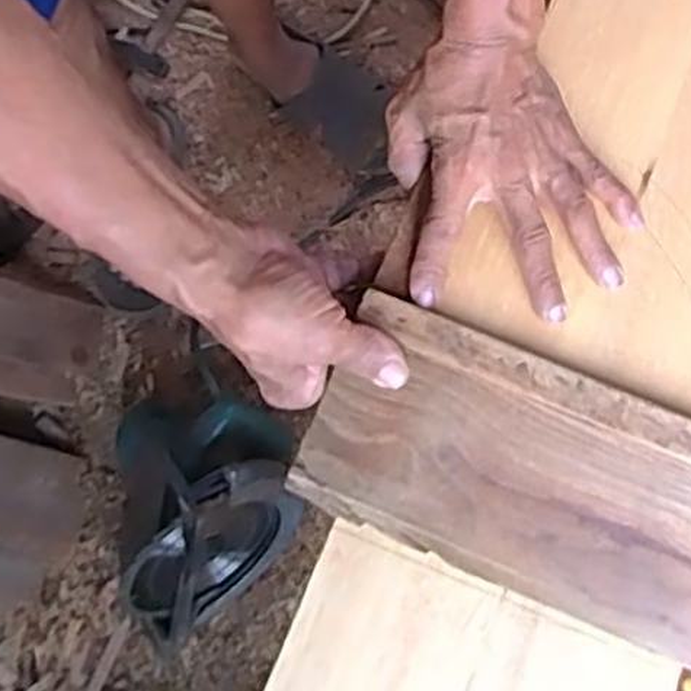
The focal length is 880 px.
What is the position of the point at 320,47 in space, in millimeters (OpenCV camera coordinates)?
(-35, -407, 1154)

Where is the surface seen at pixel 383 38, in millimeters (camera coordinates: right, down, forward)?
(52, -440, 1200)

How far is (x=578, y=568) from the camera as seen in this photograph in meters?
0.490

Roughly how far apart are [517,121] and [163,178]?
0.197 metres

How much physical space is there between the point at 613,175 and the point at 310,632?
0.993 ft

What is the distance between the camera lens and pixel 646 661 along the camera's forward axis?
492mm

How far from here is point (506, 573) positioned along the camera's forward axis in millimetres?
499

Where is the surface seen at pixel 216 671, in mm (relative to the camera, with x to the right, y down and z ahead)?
(-130, 341, 1103)

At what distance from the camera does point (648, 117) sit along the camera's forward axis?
20.31 inches

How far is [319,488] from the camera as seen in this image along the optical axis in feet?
1.683

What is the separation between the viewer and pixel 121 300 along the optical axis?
3.844ft

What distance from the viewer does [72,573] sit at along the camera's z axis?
1.186 metres

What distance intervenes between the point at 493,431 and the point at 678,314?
5.10 inches

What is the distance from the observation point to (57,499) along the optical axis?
1154 millimetres

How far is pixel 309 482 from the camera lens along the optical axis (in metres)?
0.514

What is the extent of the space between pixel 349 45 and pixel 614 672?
36.71 inches
